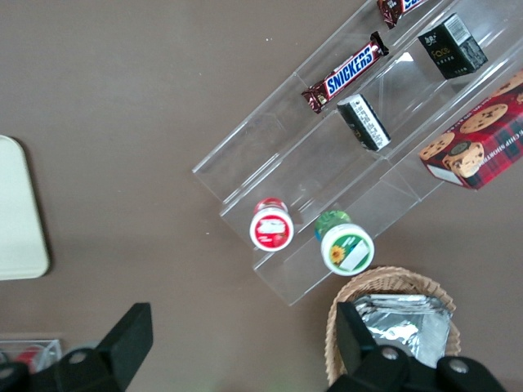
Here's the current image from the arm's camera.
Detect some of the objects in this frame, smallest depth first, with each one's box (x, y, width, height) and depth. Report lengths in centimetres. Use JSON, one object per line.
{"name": "red cookie box", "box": [419, 70, 104, 119], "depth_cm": 31.2}
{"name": "white jar with green lid", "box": [315, 211, 59, 65], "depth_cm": 33.5}
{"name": "small black box", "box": [418, 14, 70, 65], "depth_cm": 37.8}
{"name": "white jar with red lid", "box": [250, 198, 44, 54], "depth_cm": 39.4}
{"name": "chocolate bar", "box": [337, 95, 54, 56], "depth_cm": 39.8}
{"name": "chocolate bar", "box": [302, 32, 87, 82], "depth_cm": 48.6}
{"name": "clear plastic container", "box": [193, 0, 263, 203], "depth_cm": 53.5}
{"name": "wicker basket", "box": [325, 267, 136, 118], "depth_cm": 53.8}
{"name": "clear acrylic display stand", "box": [194, 0, 329, 305], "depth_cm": 54.9}
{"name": "silver foil package", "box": [354, 294, 98, 74], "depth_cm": 55.0}
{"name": "white plastic tray", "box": [0, 136, 49, 144], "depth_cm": 58.8}
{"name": "clear plastic container", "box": [0, 340, 62, 33], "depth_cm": 60.1}

